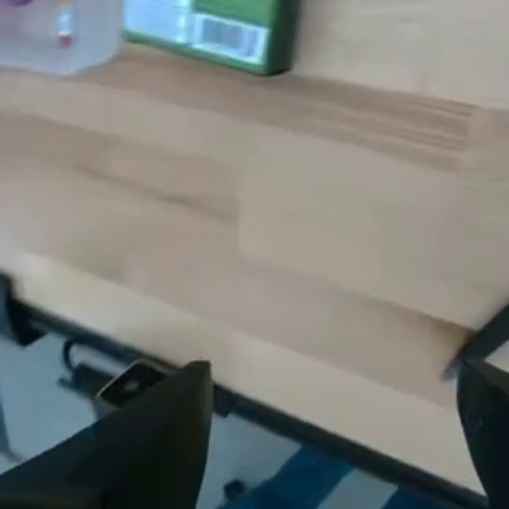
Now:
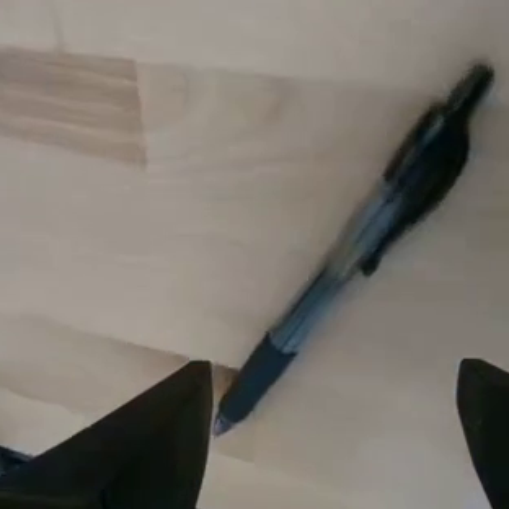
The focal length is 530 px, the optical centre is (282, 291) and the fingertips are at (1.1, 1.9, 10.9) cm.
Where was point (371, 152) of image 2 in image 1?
out of view
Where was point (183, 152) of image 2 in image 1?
[488, 166]
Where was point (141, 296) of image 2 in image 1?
[413, 265]
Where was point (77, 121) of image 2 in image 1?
[414, 140]
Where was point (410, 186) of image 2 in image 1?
out of view
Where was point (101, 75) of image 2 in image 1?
[446, 112]
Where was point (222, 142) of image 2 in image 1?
out of view
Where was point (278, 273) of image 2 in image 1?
out of view
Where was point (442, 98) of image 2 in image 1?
out of view
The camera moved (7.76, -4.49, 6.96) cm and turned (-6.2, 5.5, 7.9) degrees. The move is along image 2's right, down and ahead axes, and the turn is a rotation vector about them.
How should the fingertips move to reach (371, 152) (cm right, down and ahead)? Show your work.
In image 1: out of view, so can't triangulate
Depth ≈ 12.2 cm
Right of the camera = (x - centre x) * depth / focal length = (371 - 282) * 12.2 / 530 = 2.0 cm
Down from the camera = (y - centre y) * depth / focal length = (152 - 291) * 12.2 / 530 = -3.2 cm
From the fingertips = (right, down, depth) - fingertips = (2.0, -3.2, 12.2) - (1.1, 1.9, 10.9) = (0.9, -5.1, 1.3) cm
Would the fingertips close on that exact spot? no
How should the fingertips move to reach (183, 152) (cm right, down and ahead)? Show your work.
In image 1: (488, 166)
Lens distortion: small
Without the rotation = (488, 166) rotated by (6.2, -5.5, -7.9) degrees = (415, 85)
Shift in x = 415 - 183 = 232 px
Pixels from centre = 415 - 282 = 133 px
Depth = (focal length * move right - pixels from centre * move ahead) / shift = (530 * 7.76 - 133 * 6.96) / 232 = (4112.8 - 925.68) / 232 = 3187.12 / 232 = 13.7 cm
Right of the camera = (x - centre x) * depth / focal length = (183 - 282) * 13.7 / 530 = -2.6 cm
Down from the camera = (y - centre y) * depth / focal length = (152 - 291) * 13.7 / 530 = -3.6 cm
From the fingertips = (right, down, depth) - fingertips = (-2.6, -3.6, 13.7) - (1.1, 1.9, 10.9) = (-3.7, -5.5, 2.8) cm
Would the fingertips close on that exact spot? no
